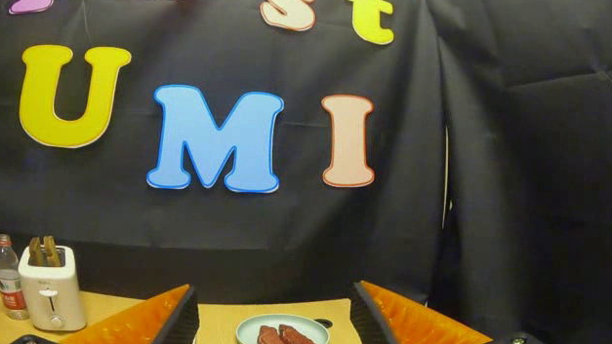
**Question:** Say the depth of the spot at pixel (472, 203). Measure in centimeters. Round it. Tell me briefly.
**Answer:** 86 cm or so.

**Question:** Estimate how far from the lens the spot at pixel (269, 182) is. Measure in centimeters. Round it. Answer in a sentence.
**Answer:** It's about 84 cm away.

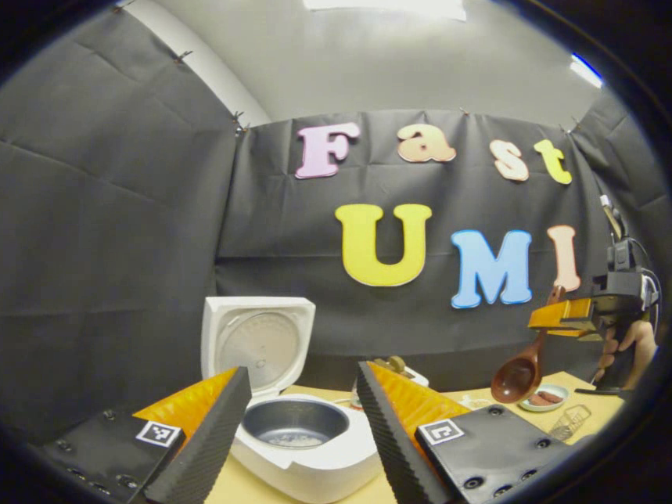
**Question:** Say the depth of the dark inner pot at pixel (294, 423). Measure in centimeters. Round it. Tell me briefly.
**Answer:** 49 cm or so.

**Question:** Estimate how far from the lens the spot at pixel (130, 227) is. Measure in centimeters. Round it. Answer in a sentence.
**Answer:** It's about 59 cm away.

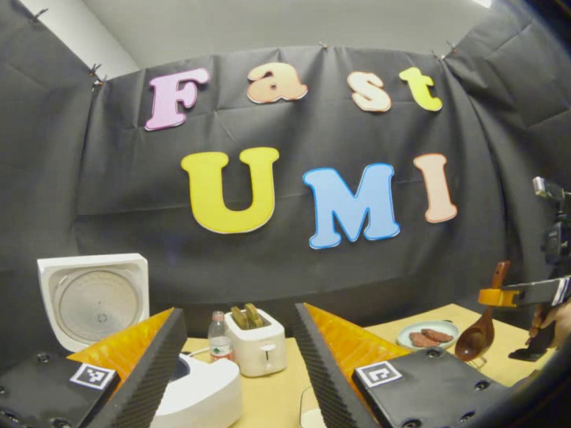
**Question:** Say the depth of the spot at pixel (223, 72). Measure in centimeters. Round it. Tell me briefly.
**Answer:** 100 cm or so.

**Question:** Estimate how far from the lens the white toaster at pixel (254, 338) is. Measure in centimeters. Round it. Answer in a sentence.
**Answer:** It's about 60 cm away.

